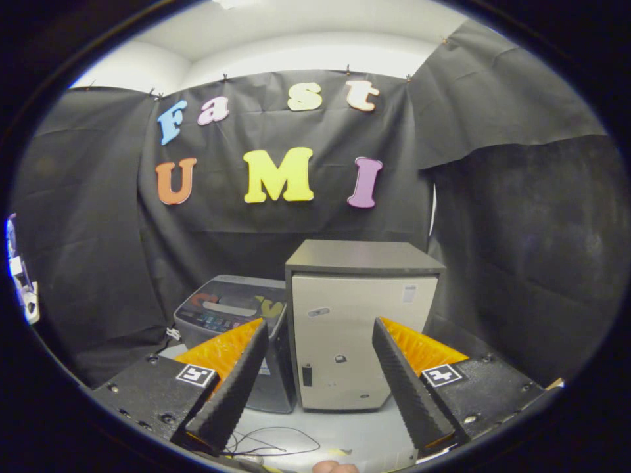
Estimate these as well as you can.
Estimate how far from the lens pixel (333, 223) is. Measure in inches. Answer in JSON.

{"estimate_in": 41.5}

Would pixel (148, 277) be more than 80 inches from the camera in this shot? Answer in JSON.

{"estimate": false}

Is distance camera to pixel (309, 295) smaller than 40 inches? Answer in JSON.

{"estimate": true}

